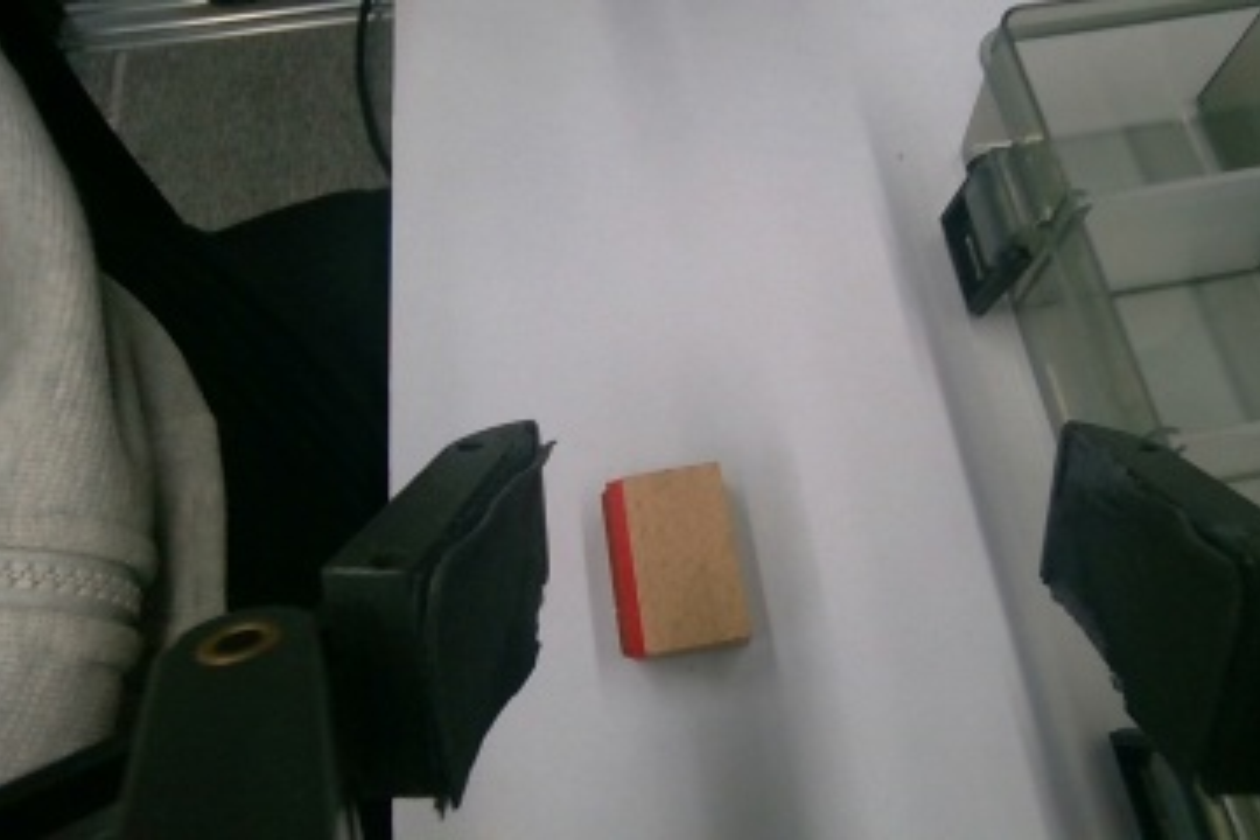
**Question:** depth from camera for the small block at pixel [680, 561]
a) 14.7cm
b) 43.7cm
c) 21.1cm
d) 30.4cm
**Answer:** a) 14.7cm

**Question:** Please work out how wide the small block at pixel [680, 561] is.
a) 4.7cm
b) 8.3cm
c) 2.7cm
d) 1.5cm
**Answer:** c) 2.7cm

